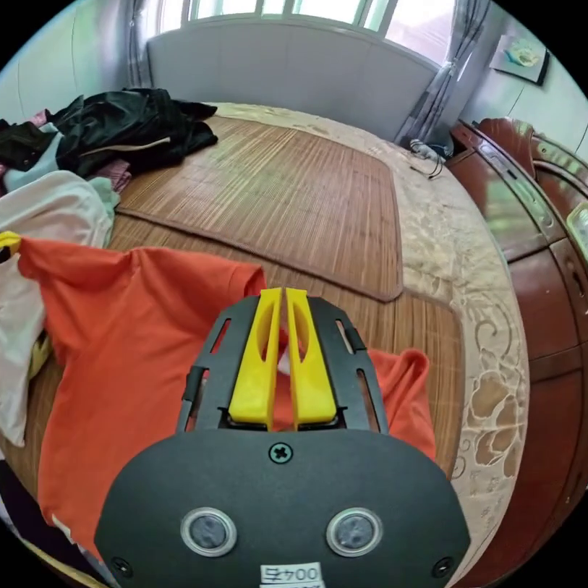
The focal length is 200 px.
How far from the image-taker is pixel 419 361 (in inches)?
11.70

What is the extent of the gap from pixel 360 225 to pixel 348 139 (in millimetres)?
575

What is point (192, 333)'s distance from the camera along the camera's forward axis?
27.0 centimetres

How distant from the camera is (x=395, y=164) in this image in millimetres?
696

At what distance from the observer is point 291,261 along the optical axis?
0.359 m

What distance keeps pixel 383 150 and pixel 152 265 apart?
100.9 centimetres

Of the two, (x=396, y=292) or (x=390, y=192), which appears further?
(x=390, y=192)

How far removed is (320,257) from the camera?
37.8cm

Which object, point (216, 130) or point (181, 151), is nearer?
point (181, 151)

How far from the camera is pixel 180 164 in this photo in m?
0.447

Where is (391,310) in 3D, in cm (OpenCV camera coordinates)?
(18.8, 3.1, 36.1)

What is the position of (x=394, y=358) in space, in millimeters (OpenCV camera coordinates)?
(174, 109, 311)

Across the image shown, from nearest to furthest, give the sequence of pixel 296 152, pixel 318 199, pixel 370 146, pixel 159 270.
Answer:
pixel 159 270 < pixel 318 199 < pixel 296 152 < pixel 370 146

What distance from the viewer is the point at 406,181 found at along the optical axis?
2.090 ft

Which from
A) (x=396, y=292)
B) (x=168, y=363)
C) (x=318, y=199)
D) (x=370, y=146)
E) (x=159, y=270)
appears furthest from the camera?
(x=370, y=146)

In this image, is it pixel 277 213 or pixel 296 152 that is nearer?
pixel 277 213

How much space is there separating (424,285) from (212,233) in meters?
0.467

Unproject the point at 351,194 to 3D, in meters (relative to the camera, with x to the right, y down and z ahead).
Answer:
(0.161, -0.276, 0.507)

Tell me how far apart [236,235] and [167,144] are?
40.9 cm

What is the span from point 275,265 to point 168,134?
1.746 ft

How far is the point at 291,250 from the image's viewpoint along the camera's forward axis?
369 millimetres

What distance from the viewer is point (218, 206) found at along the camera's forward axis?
38.7 centimetres

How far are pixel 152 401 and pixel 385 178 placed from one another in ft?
2.841
